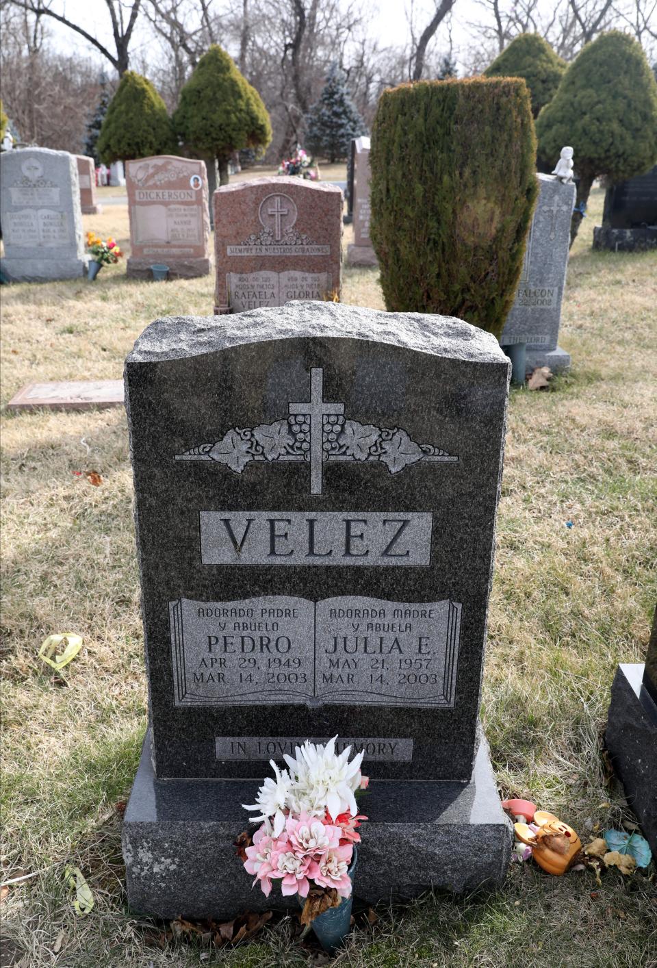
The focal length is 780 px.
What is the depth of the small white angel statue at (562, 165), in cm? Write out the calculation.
Endpoints: (573, 148), (559, 180)
Actual size: about 29.5 cm
Size in the image = sqrt((573 - 559)^2 + (180 - 148)^2) = 35 px
Distance from the camera = focal length * actual size / size in the image = 780 * 29.5 / 35 = 657.4 cm
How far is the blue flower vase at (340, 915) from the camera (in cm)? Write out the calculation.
Endpoints: (357, 852), (312, 931)
Actual size: about 24.4 cm
Size in the image = sqrt((357 - 312)^2 + (931 - 852)^2) = 91 px
Distance from the camera = focal length * actual size / size in the image = 780 * 24.4 / 91 = 209.1 cm
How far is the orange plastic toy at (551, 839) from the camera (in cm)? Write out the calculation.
Endpoints: (515, 823), (565, 872)
Actual size: about 20.7 cm
Size in the image = sqrt((565 - 515)^2 + (872 - 823)^2) = 70 px
Distance from the camera = focal length * actual size / size in the image = 780 * 20.7 / 70 = 230.7 cm
